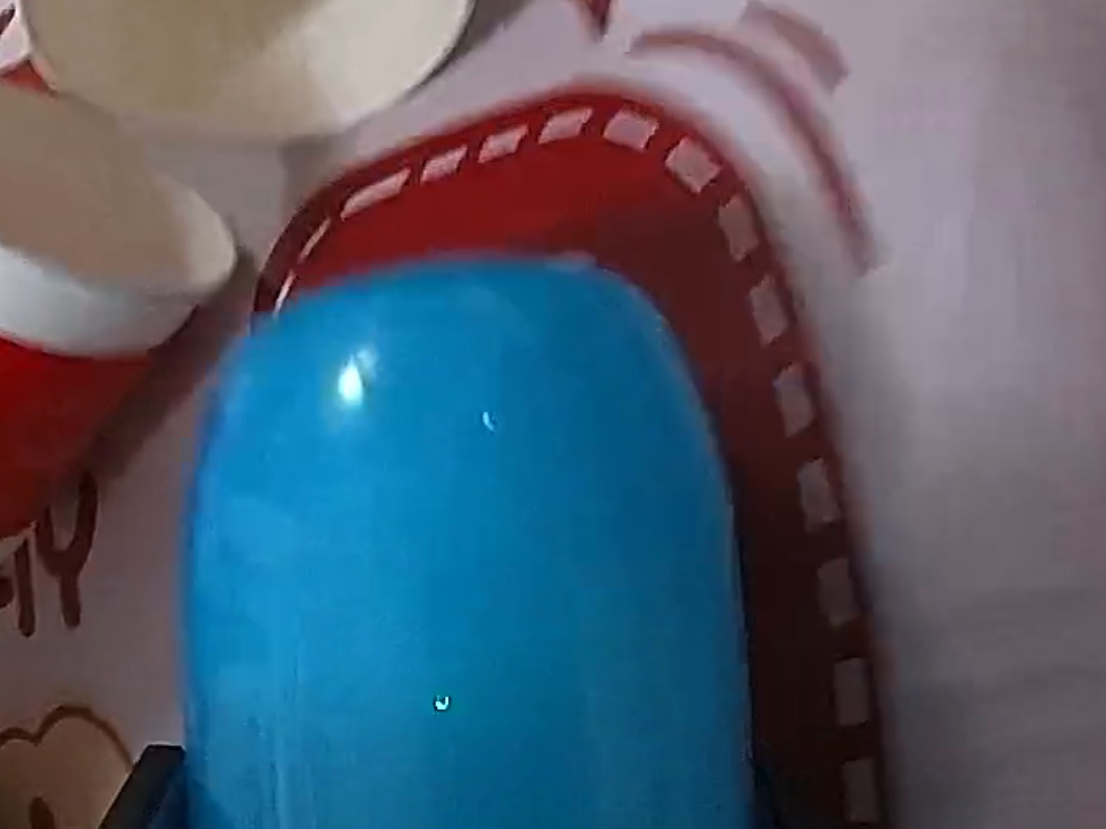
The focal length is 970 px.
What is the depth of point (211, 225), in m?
0.168
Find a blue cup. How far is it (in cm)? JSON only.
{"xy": [466, 744], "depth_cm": 8.4}
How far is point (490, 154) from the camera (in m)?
0.151
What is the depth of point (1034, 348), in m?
0.110
